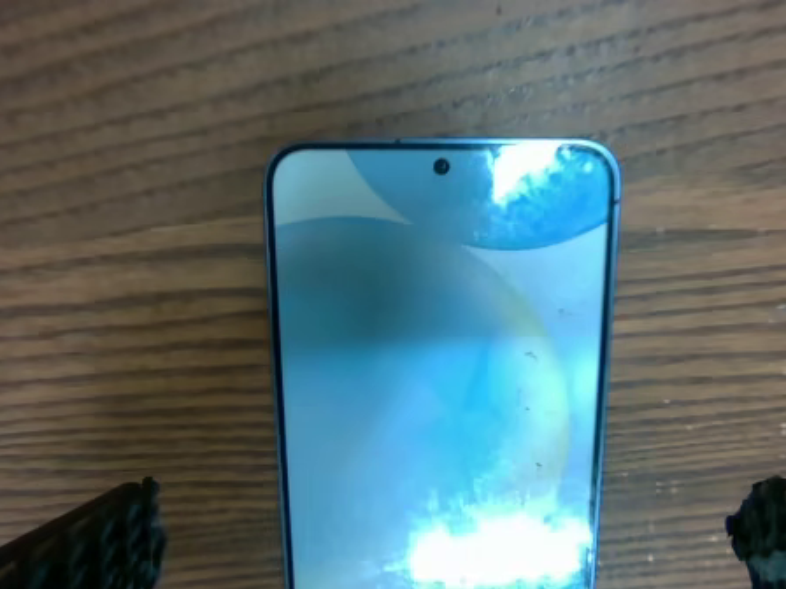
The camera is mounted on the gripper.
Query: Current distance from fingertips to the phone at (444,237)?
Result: 5.8 centimeters
